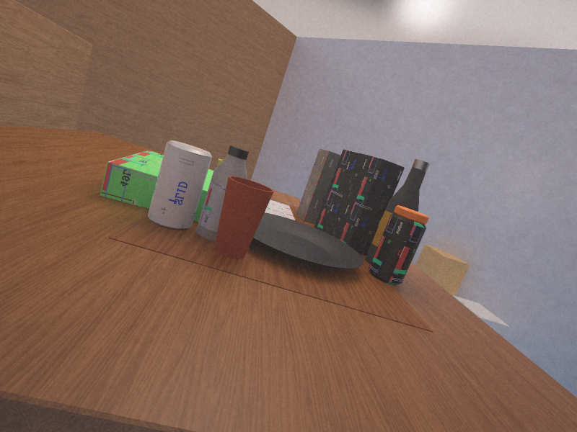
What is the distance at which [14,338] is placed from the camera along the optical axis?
199 millimetres

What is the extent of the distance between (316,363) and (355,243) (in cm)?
44.3

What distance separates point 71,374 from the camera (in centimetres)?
18.9

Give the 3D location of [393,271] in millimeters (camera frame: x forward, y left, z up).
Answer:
(562, -186, -98)

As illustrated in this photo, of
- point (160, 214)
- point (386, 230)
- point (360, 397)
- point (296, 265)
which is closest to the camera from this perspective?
point (360, 397)

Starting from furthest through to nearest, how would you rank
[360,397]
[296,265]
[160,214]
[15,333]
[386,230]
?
[386,230], [296,265], [160,214], [360,397], [15,333]

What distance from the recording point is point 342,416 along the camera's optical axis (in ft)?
0.75

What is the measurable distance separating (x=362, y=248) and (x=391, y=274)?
153 mm

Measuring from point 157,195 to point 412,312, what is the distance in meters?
0.41

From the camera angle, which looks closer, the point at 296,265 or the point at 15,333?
the point at 15,333

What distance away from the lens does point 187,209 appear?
0.47 meters

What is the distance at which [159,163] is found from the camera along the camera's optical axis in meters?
0.63

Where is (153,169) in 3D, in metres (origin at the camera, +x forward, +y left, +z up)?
(0.551, 0.234, 0.081)

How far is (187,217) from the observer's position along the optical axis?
18.65 inches

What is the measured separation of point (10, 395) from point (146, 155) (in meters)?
0.57

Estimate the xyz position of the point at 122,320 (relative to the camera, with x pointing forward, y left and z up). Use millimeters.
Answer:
(248, 130, -82)

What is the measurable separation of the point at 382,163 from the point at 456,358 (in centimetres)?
39.5

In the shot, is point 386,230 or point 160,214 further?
point 386,230

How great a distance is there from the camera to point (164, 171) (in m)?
0.45

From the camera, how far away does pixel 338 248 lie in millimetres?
639

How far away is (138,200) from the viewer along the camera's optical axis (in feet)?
1.69

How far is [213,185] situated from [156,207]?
0.287 feet

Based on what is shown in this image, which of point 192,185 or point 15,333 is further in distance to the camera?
point 192,185
